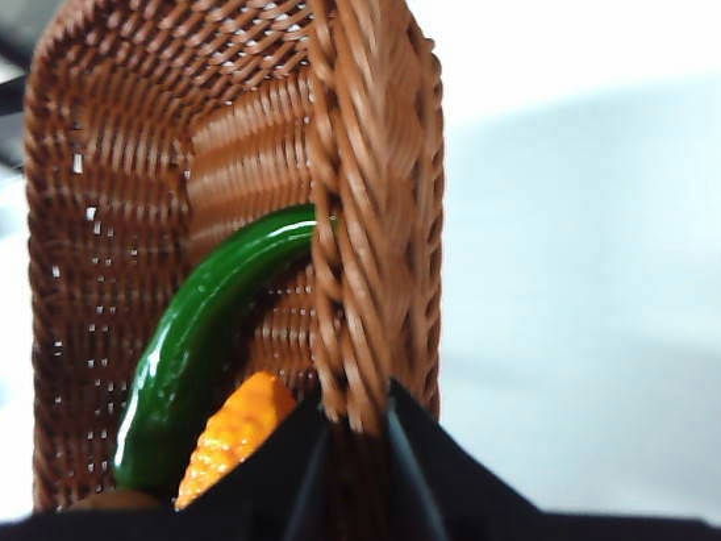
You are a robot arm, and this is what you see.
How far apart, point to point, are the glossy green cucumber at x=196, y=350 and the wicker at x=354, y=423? Estimated: 113 millimetres.
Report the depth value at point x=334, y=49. Roughly 119 millimetres from the viewpoint.
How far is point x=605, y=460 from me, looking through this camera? Its depth is about 283 millimetres.
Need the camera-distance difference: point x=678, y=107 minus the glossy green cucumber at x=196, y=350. 125 millimetres.
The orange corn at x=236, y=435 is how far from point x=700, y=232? Estimated: 249 millimetres.
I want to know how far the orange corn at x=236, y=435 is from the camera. 182 millimetres, roughly.
